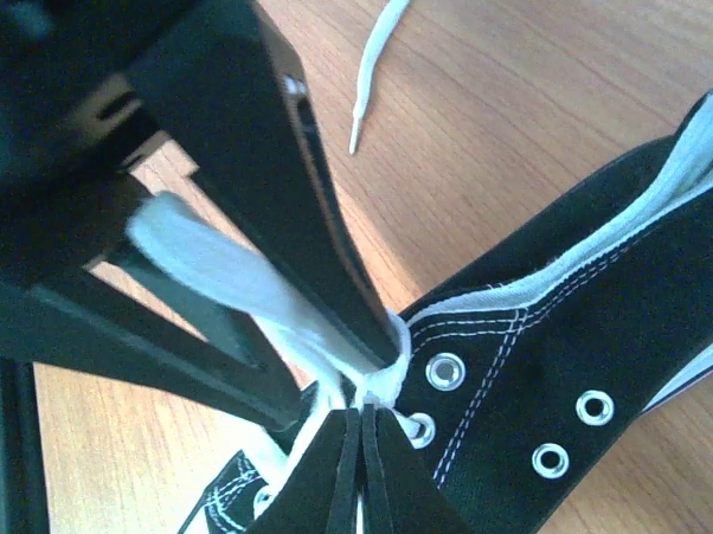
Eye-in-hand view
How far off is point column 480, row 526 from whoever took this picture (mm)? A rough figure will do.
Estimated at 120 mm.

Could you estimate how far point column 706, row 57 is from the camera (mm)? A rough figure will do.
172 mm from the camera.

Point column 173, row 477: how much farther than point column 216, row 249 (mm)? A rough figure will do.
134 mm more distance.

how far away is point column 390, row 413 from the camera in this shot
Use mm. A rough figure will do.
87 mm, roughly.

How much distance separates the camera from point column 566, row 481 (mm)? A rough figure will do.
Roughly 117 mm.

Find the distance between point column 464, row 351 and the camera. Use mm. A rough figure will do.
I'd estimate 122 mm.

